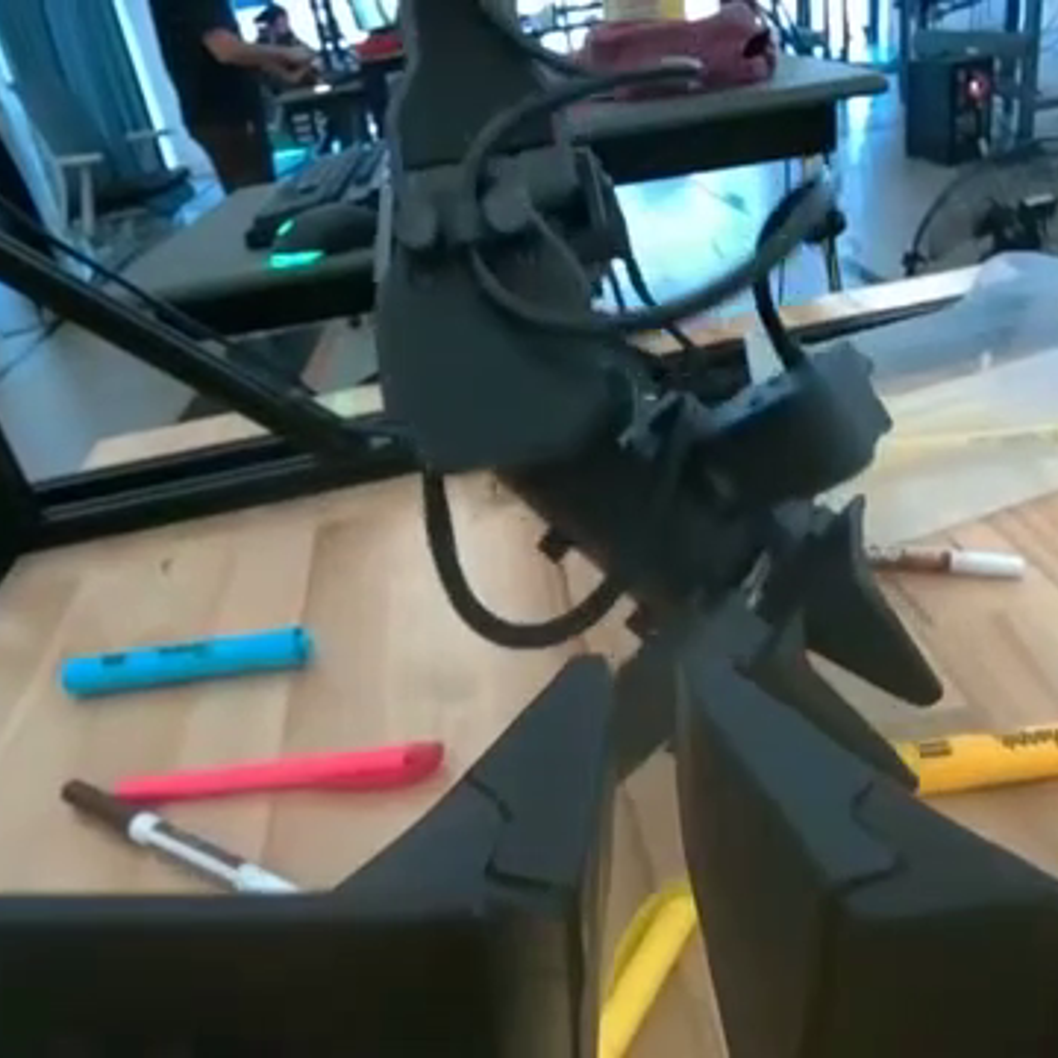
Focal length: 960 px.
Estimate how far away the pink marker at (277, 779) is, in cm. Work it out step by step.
Real size ≈ 13.3 cm
Opposite edges: (122, 797), (443, 760)
Size in pixels = √((443 − 122)² + (797 − 760)²) = 323 px
Depth = focal length × real size ÷ size in pixels = 960 × 13.3 ÷ 323 = 39.5 cm
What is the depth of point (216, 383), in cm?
57.7
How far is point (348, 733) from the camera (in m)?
0.40
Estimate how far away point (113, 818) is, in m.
0.37
